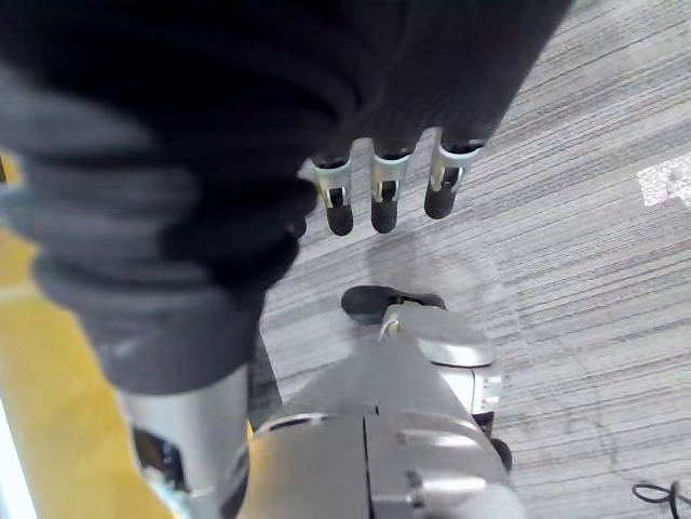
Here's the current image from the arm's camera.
Depth reading at the spot at (292, 496), in inches? -> 4.3 inches.
depth of the spot at (421, 377)
Give it in inches. -> 7.6 inches.
What's the as-the-crow-flies distance from the spot at (292, 496) to the spot at (519, 127), in inches? -> 25.4 inches.
whats closer to the camera the spot at (365, 88) or the spot at (269, 305) -> The spot at (365, 88).
In this picture, how far from the camera is the spot at (664, 456), in inches? -> 20.7 inches.
Which would the camera see as farther away: the spot at (167, 411) or the spot at (519, 127)? -> The spot at (519, 127).
